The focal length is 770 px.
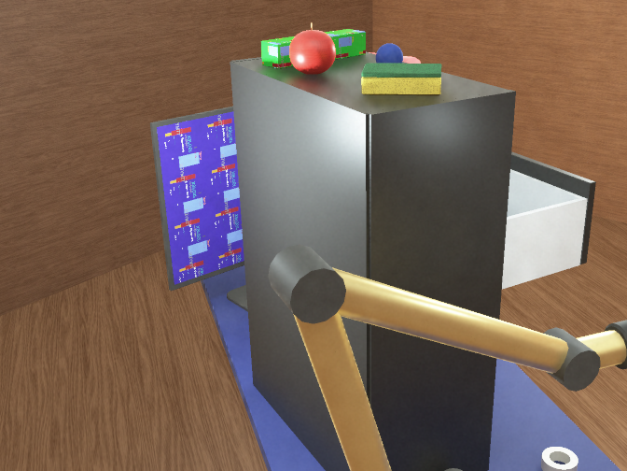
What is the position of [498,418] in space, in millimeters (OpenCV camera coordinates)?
(322, 317, 1334)

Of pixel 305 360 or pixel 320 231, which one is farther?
pixel 305 360

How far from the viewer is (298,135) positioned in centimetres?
105.9

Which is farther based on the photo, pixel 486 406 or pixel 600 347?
pixel 486 406

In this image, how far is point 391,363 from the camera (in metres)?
1.033

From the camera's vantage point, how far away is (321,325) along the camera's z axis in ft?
2.326

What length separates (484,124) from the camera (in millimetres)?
972

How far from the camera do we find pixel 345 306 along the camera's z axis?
2.346 feet

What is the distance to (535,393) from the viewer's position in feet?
4.579

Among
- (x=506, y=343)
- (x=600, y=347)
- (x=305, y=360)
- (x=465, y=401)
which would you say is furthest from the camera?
(x=305, y=360)

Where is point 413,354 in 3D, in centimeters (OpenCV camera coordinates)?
(13.6, 16.2, 104.7)

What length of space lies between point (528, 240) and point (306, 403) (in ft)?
1.423

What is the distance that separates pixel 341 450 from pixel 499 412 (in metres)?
0.346

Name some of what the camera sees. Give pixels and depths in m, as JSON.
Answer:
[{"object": "ball", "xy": [389, 54], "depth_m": 1.090}, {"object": "sponge", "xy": [401, 79], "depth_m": 0.965}]

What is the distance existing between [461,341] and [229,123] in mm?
891

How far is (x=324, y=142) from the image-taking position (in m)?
0.995

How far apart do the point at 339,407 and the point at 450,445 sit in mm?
452

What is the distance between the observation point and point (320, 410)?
1192 mm
